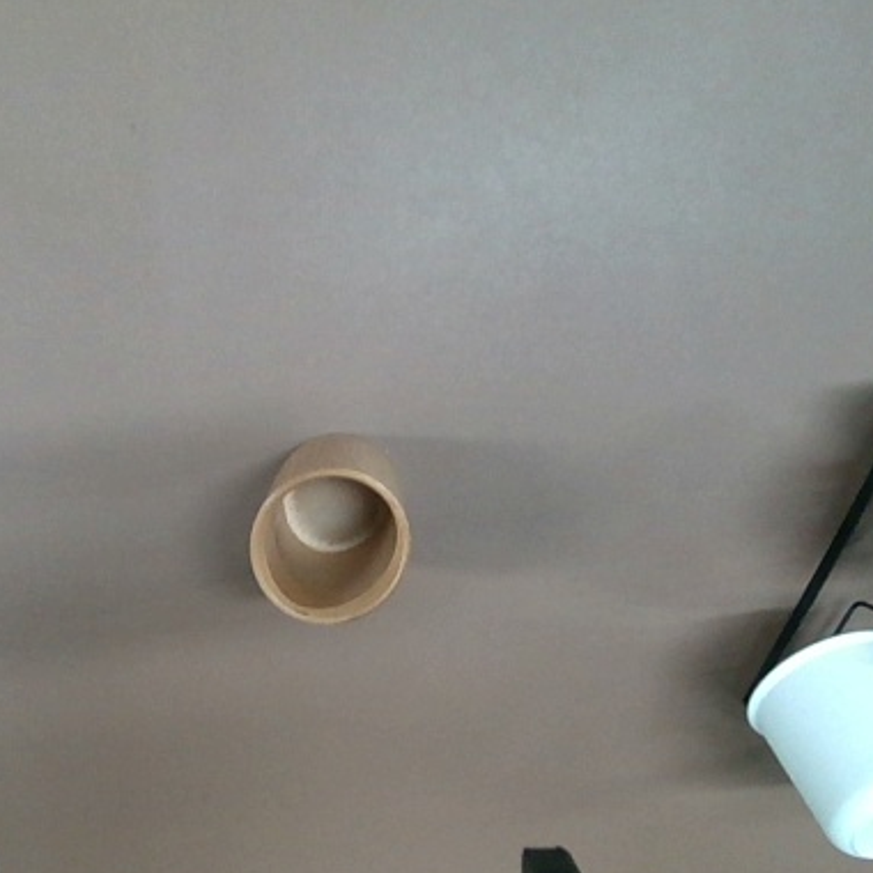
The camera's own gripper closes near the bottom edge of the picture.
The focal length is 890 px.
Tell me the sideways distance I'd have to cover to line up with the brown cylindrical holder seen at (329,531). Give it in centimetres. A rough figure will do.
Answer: That's 2 centimetres right.
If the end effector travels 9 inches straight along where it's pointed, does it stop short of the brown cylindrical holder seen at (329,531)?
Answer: Yes.
